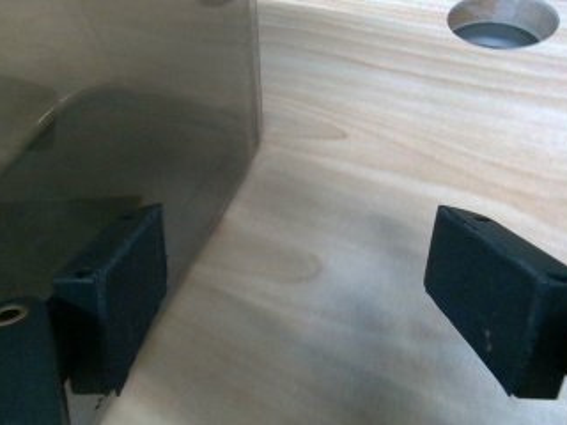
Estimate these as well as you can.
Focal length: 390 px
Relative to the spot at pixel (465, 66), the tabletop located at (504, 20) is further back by 34 millimetres.
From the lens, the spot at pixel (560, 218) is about 139 millimetres away.
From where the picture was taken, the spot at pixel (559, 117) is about 164 millimetres away.
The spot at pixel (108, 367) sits 65 millimetres from the camera.
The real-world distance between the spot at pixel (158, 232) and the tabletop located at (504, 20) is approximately 230 millimetres.
